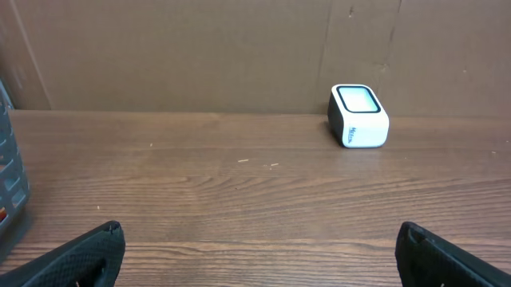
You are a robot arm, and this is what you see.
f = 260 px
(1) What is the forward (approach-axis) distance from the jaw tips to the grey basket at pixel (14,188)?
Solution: 14.4 cm
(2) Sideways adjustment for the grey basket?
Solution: 24.7 cm to the left
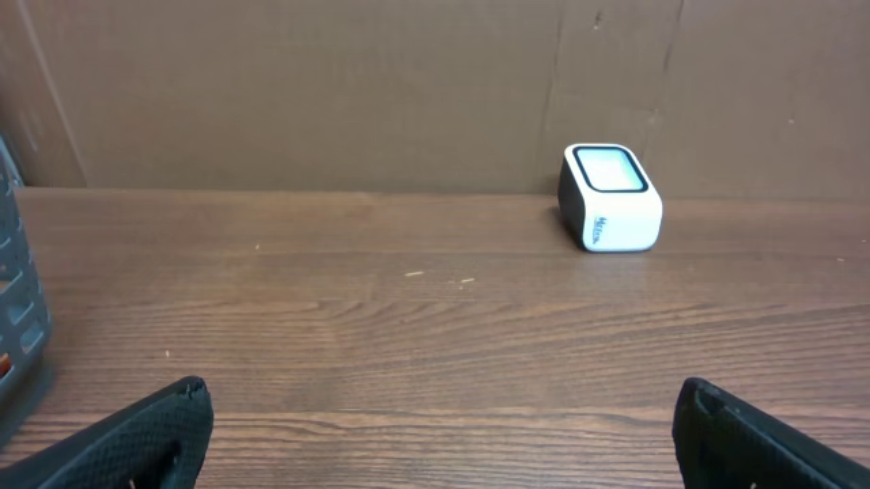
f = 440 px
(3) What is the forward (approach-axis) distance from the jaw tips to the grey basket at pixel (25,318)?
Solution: 14.5 cm
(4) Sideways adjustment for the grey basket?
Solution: 24.6 cm to the left
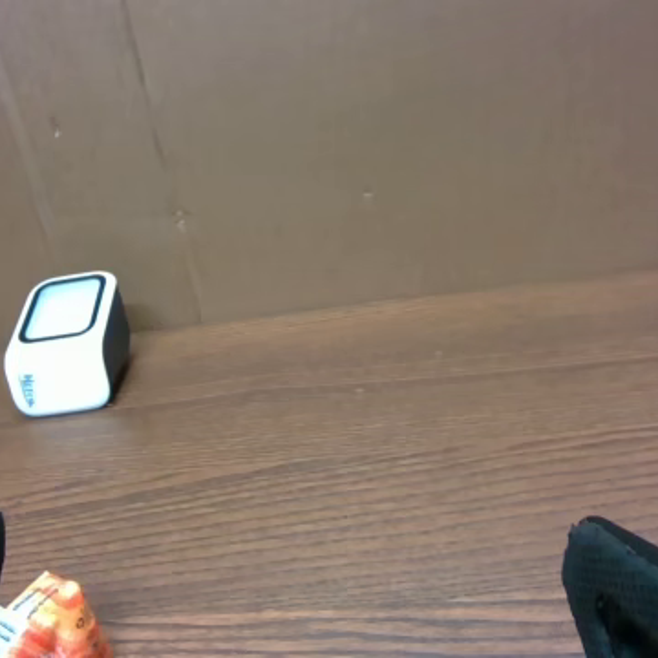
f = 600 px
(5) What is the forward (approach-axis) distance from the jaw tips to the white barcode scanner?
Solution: 37.6 cm
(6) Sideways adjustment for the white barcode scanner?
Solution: 18.7 cm to the left
